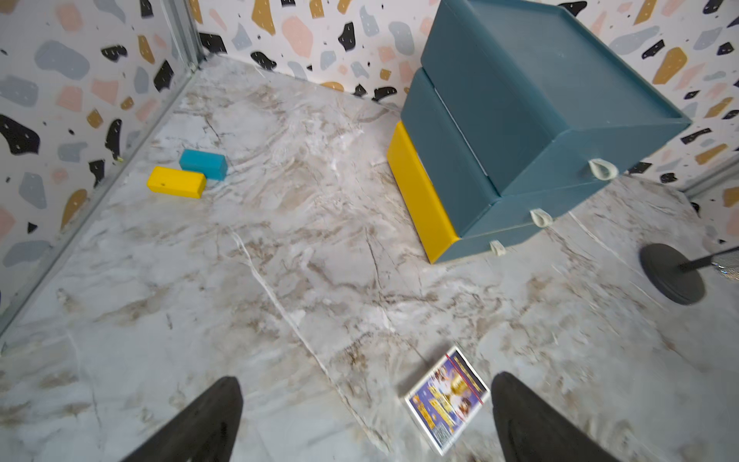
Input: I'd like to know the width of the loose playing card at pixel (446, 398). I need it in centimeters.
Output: 8.7 centimeters.
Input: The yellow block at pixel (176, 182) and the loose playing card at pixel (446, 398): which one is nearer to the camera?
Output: The loose playing card.
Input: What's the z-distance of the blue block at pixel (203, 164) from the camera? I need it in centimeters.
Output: 33.9 centimeters.
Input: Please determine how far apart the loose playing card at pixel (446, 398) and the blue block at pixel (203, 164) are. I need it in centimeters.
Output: 39.7 centimeters.
